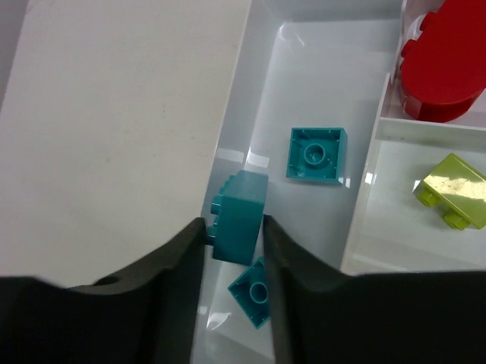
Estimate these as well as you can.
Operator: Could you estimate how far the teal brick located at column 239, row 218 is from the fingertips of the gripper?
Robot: About 2.0 cm.
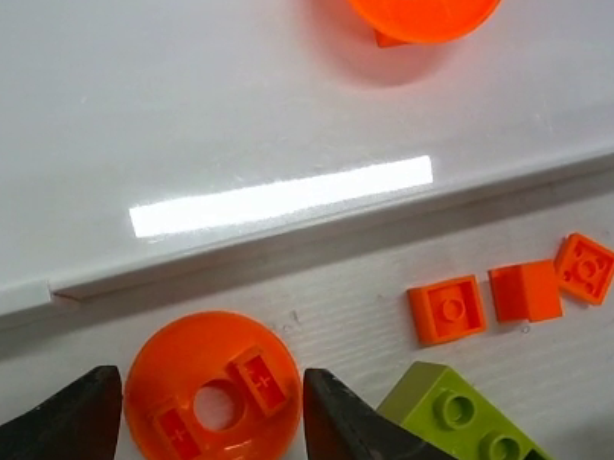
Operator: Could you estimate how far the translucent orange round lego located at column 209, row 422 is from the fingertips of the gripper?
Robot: About 1.2 cm.
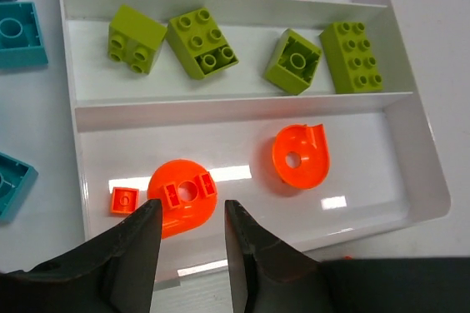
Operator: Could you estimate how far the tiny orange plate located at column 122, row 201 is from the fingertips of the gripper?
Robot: About 7.0 cm.
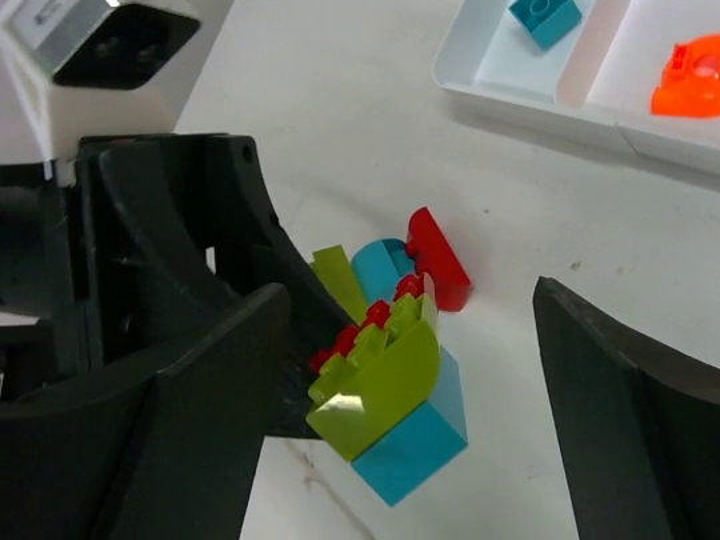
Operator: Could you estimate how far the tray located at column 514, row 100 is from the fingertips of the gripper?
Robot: About 17.8 cm.
